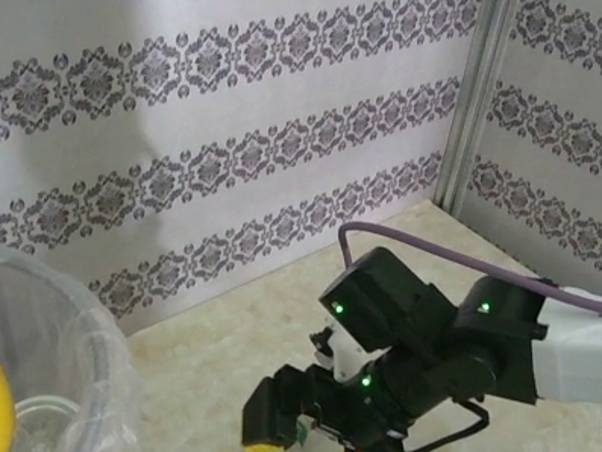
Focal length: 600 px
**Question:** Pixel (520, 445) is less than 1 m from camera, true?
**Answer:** Yes.

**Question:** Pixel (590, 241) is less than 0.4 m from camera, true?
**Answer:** No.

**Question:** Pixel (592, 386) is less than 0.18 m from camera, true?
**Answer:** No.

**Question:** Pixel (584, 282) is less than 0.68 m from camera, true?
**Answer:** No.

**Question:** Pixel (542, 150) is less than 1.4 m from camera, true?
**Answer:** Yes.

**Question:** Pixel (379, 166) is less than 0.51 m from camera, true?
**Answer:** No.

